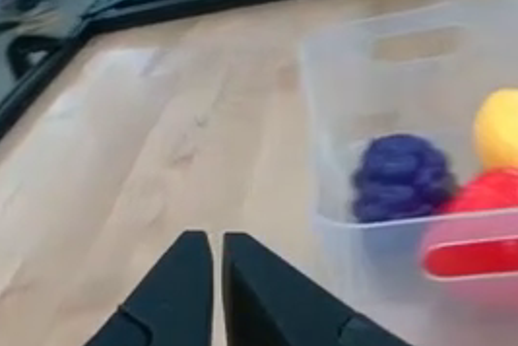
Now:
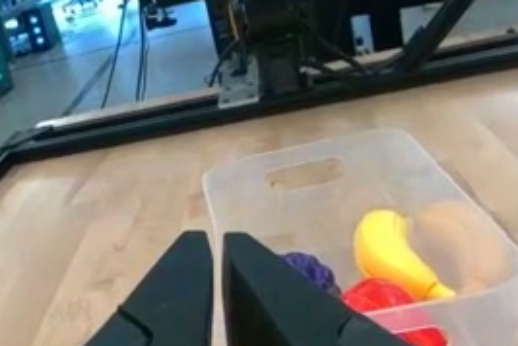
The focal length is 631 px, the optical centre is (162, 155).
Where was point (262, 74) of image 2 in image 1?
out of view
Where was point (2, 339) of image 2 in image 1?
[76, 213]
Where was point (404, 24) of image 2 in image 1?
out of view
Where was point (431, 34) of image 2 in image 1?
out of view
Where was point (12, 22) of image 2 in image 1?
out of view
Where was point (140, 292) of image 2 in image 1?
on the gripper
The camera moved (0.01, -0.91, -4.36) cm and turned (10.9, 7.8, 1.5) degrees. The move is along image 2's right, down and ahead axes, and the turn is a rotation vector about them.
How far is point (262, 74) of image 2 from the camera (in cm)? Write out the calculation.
Match in image 1: out of view, so can't triangulate
Depth by eye ~ 75.1 cm
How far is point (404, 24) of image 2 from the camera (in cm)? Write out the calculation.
Match in image 1: out of view, so can't triangulate
Depth by eye ~ 110.9 cm
